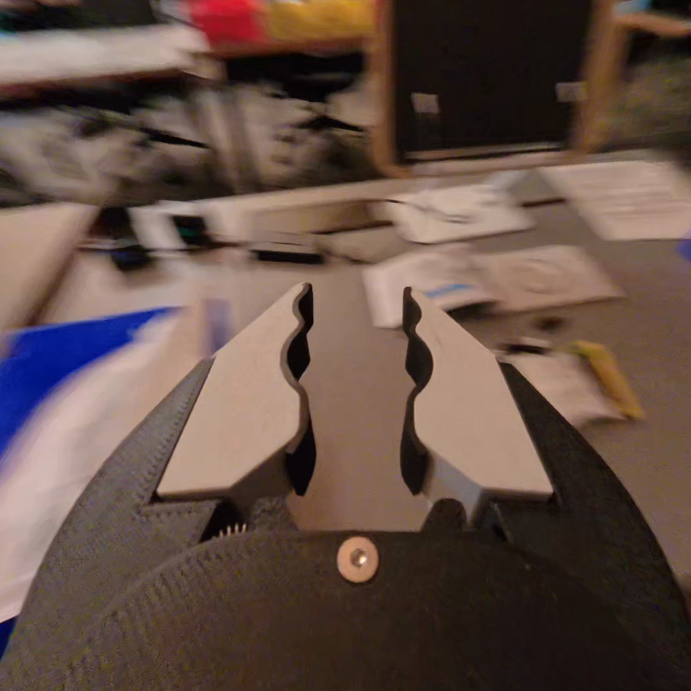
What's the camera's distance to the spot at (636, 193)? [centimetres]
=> 65.2
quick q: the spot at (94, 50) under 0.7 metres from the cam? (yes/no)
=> no
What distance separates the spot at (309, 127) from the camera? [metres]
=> 2.278
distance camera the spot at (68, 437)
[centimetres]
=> 28.8
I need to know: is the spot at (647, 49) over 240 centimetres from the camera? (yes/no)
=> yes
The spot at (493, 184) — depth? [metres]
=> 0.702
